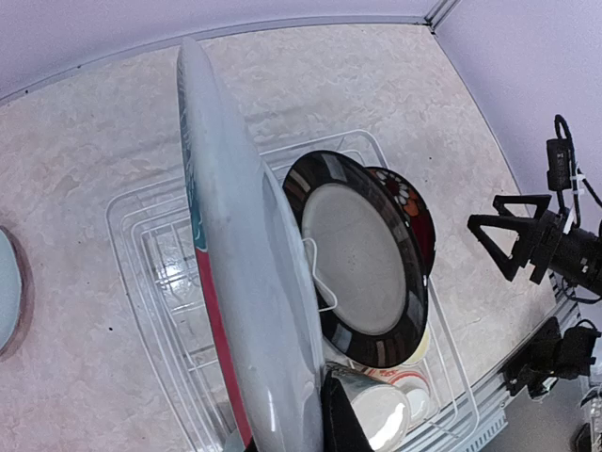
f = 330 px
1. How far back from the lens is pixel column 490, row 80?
63.4 cm
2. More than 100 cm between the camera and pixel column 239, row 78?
no
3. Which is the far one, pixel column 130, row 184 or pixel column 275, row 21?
pixel column 275, row 21
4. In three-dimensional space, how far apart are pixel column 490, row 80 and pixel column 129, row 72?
74.2 cm
